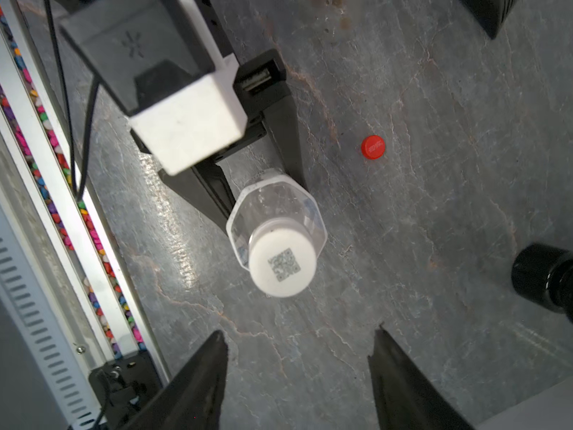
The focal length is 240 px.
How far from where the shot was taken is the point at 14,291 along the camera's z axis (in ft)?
0.986

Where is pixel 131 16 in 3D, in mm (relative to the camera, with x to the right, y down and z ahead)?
(-41, -49, 64)

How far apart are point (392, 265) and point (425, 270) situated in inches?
2.23

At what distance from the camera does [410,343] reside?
0.374 m

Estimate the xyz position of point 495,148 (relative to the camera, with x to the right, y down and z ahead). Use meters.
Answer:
(0.313, -0.092, 0.343)

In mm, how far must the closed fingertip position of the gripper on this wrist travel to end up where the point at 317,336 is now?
284

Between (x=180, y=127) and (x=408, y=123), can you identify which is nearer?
(x=180, y=127)

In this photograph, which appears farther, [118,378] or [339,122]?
[118,378]

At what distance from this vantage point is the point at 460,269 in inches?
14.37

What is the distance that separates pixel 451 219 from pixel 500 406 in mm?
345

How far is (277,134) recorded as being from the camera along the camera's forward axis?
152 mm

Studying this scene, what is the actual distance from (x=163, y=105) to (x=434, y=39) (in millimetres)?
383

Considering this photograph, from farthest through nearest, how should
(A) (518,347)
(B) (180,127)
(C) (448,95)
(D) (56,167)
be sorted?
(A) (518,347)
(C) (448,95)
(D) (56,167)
(B) (180,127)

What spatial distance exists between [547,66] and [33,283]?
74.3cm

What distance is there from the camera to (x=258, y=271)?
104 millimetres

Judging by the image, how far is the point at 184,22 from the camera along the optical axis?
0.230 ft

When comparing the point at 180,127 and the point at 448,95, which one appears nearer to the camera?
the point at 180,127

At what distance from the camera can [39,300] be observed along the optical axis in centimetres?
30.4

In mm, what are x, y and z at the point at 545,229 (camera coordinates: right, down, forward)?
(425, 22, 374)

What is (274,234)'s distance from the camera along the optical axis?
0.331ft

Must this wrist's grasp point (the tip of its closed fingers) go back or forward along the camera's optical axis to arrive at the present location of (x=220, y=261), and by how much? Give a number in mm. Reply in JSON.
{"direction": "forward", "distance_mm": 223}

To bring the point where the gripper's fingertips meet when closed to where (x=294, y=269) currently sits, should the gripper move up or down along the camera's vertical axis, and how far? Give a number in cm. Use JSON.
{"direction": "up", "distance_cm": 2.7}

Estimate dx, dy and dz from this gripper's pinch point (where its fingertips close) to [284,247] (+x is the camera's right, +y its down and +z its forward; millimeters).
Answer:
(-6, -36, 6)

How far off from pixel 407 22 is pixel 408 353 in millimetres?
445

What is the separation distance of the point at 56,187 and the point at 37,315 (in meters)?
0.148

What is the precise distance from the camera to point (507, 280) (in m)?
0.380

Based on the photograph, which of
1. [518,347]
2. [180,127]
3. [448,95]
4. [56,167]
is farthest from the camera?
[518,347]
